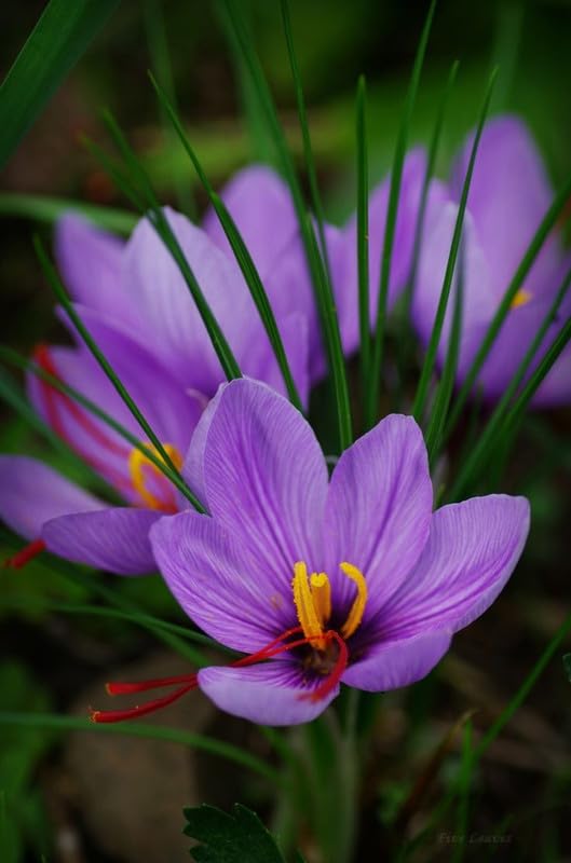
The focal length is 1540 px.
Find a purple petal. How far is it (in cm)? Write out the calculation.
Position in the image: (378, 509)
Edges: (365, 619), (397, 414)
Apparent size = √((397 - 365)² + (619 - 414)²) = 207 px
Physical size ≈ 3.6 cm
Distance from the camera = focal length × physical size / apparent size = 1540 × 3.6 / 207 = 26.8 cm
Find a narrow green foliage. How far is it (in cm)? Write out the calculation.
Position in the image: (448, 269)
Edges: (419, 421), (493, 74)
Apparent size = √((493 - 419)² + (421 - 74)²) = 355 px
Physical size ≈ 6.2 cm
Distance from the camera = focal length × physical size / apparent size = 1540 × 6.2 / 355 = 26.9 cm
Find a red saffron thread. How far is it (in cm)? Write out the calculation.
Position in the image: (238, 663)
Edges: (91, 713), (348, 651)
Apparent size = √((348 - 91)² + (713 - 651)²) = 264 px
Physical size ≈ 4.3 cm
Distance from the camera = focal length × physical size / apparent size = 1540 × 4.3 / 264 = 25.1 cm
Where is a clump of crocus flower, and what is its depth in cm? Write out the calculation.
Position in the image: (320, 561)
Edges: (164, 577), (524, 538)
Apparent size = √((524 - 164)² + (577 - 538)²) = 362 px
Physical size ≈ 6.1 cm
Distance from the camera = focal length × physical size / apparent size = 1540 × 6.1 / 362 = 26.0 cm
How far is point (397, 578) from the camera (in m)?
0.262
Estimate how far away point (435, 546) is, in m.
0.261
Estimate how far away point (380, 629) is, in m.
0.267
